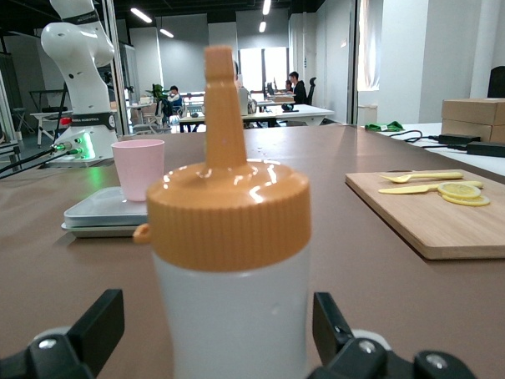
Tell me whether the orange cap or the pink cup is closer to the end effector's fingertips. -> The orange cap
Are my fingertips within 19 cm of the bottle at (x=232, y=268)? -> Yep
